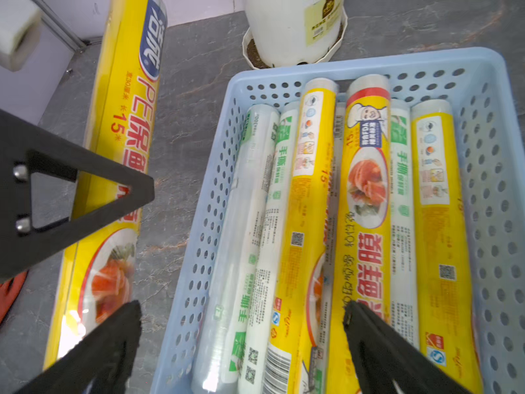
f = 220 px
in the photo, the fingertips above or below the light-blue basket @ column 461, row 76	below
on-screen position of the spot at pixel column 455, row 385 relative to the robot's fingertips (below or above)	below
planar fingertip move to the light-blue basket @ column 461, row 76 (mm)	right 208 and up 87
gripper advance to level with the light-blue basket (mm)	172
